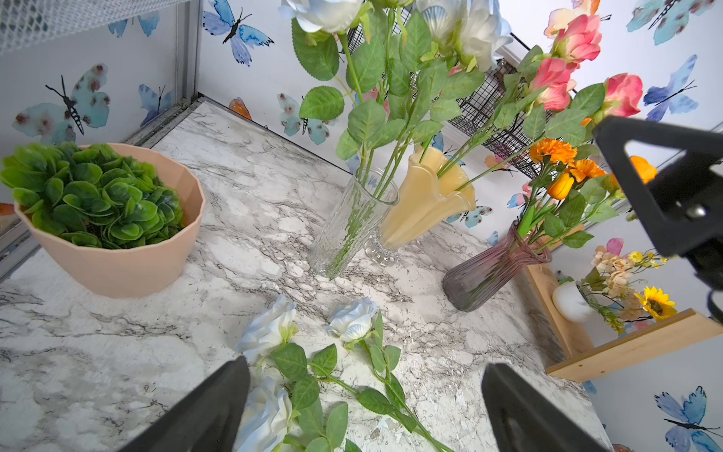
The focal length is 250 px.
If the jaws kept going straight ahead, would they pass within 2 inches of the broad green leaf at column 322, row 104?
no

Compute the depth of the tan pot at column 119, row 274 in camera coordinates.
Its depth is about 10 inches.

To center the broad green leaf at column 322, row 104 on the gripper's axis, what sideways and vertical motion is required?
Go 2 inches to the left and 3 inches up.

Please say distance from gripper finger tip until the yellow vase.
Estimated at 14 inches.

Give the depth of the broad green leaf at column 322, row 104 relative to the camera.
Roughly 11 inches from the viewpoint.

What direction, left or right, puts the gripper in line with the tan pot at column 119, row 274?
For the tan pot at column 119, row 274, it's left.

